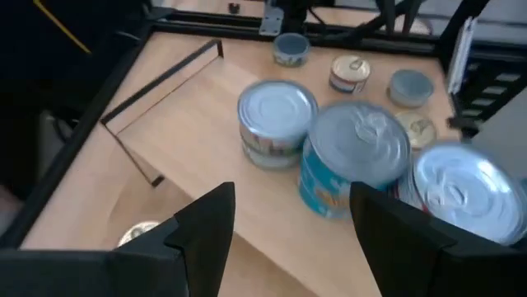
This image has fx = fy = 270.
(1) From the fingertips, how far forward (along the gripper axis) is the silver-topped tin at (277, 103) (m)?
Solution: about 0.191 m
